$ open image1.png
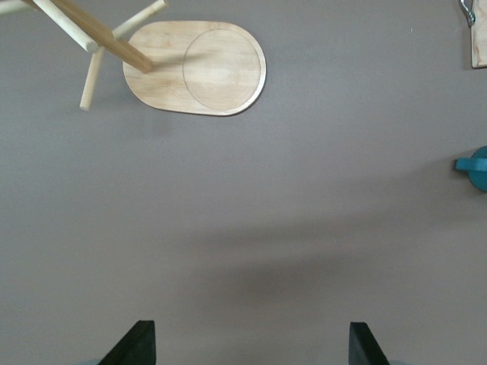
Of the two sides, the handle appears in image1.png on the right.
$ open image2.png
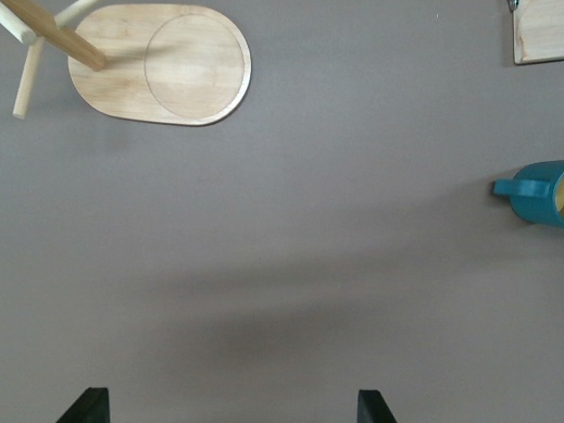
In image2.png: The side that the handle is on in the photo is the right.
